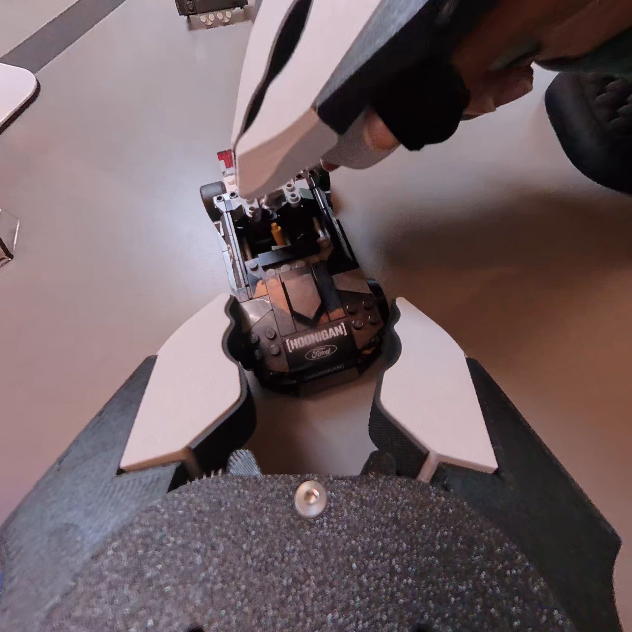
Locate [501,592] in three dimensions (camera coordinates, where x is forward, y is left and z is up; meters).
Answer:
(0.039, -0.027, -0.041)

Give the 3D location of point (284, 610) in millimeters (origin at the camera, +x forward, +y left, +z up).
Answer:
(37, 4, -41)

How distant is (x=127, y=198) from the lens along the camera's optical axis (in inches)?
7.48

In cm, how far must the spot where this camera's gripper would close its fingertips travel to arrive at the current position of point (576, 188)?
19.8

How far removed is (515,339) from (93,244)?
0.887ft

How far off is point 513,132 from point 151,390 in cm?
28.1

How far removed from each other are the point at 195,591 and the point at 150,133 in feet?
0.909

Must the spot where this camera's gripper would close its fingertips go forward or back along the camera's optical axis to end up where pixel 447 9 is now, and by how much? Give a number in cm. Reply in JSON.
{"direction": "back", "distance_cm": 8.3}

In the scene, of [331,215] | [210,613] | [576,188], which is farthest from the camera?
[576,188]

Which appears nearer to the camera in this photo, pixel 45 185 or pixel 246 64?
pixel 246 64

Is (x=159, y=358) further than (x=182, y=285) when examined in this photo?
No

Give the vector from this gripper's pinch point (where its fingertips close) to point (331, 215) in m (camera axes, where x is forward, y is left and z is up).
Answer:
(0.009, -0.010, 0.048)

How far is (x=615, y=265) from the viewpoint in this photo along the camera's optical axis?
0.529ft

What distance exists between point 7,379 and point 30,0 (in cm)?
41.1

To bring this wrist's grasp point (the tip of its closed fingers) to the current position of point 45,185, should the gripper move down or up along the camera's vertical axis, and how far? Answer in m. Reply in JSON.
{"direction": "up", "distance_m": 0.087}

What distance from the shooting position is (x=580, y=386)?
140mm

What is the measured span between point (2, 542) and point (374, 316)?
0.203 m

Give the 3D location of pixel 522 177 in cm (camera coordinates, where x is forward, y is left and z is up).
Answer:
(18.5, -14.4, 9.7)

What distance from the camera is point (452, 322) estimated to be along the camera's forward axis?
154 mm

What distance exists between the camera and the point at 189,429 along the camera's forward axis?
0.064 meters

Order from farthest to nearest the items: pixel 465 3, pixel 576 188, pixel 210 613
pixel 576 188 → pixel 465 3 → pixel 210 613

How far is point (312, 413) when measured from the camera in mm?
140

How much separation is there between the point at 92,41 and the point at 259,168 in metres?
0.316

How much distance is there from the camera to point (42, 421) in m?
0.142

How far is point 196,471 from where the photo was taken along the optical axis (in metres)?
0.063

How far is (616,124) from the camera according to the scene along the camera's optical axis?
17.4 cm

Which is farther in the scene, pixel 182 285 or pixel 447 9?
pixel 182 285
